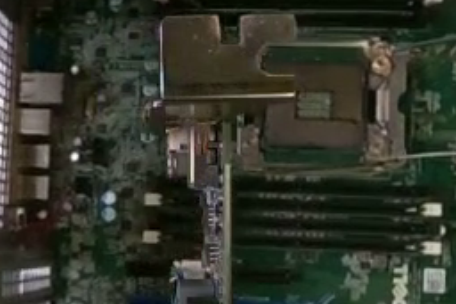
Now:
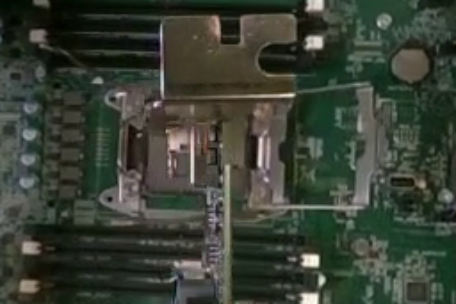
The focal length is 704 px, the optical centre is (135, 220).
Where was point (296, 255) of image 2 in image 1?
[416, 206]
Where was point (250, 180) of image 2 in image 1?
[367, 134]
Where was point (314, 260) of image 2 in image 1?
[437, 209]
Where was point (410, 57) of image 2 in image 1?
out of view
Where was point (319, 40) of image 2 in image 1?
out of view
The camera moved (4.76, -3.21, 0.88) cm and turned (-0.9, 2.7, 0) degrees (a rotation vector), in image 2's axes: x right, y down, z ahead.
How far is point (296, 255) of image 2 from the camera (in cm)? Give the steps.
In image 1: (416, 206)
Lens distortion: small
Corrected for the turn = (416, 206) rotated by (0.9, -2.7, 0) degrees = (378, 195)
Parallax in x = 378 − 296 = 82 px
Pixels from centre = 378 − 135 = 243 px
Depth = (focal length × move right − pixels from centre × move ahead) ÷ parallax = (704 × 4.76 − 243 × 0.88) ÷ 82 = (3351.04 − 213.84) ÷ 82 = 3137.2 ÷ 82 = 38.3 cm
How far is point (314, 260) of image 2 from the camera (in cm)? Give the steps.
In image 1: (437, 209)
Lens distortion: small
Corrected for the turn = (437, 209) rotated by (0.9, -2.7, 0) degrees = (399, 198)
Parallax in x = 399 − 314 = 85 px
Pixels from centre = 399 − 135 = 264 px
Depth = (focal length × move right − pixels from centre × move ahead) ÷ parallax = (704 × 4.76 − 264 × 0.88) ÷ 85 = (3351.04 − 232.32) ÷ 85 = 3118.72 ÷ 85 = 36.7 cm
